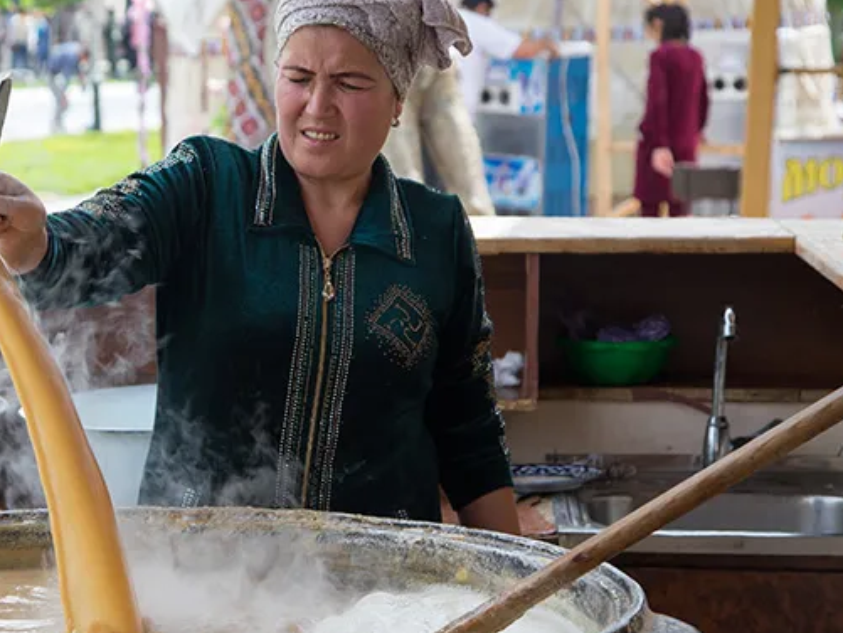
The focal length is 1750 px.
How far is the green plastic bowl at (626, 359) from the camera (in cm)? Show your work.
Endpoints: (568, 359), (669, 357)
Physical span: about 25.9 cm
Span in the image = sqrt((669 - 568)^2 + (359 - 357)^2) = 101 px
Depth = focal length * physical span / span in the image = 1750 * 25.9 / 101 = 448.8 cm
